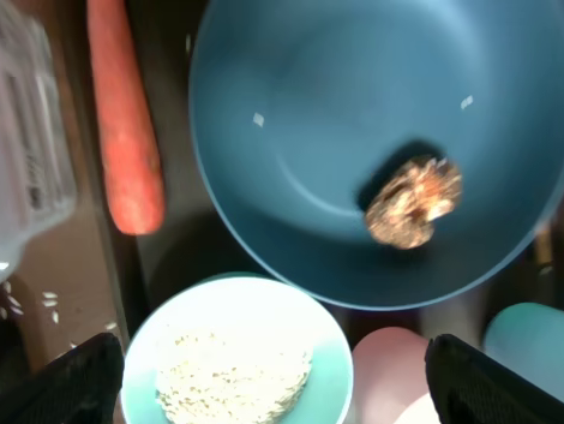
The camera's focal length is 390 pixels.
Q: Is moving up or moving down in the wrist cam view what aims the gripper at the carrot?
A: up
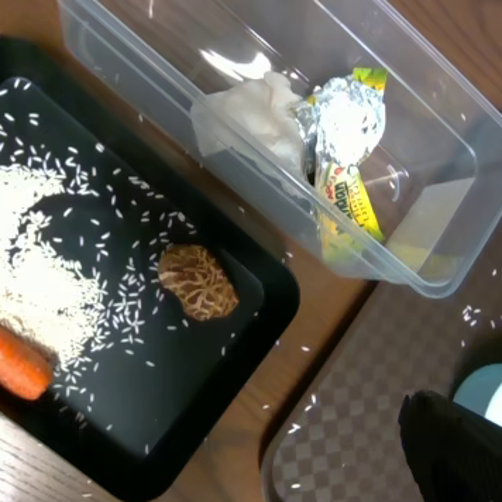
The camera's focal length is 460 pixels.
Q: Is moving up or moving down in the wrist cam view what aims the gripper at the white tissue?
A: up
